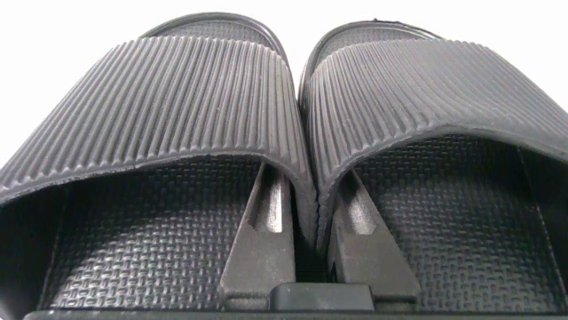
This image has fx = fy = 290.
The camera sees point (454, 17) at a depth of 34 cm.
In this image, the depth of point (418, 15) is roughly 35 cm.
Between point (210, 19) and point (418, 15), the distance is 28 cm.
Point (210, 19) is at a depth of 18 cm.
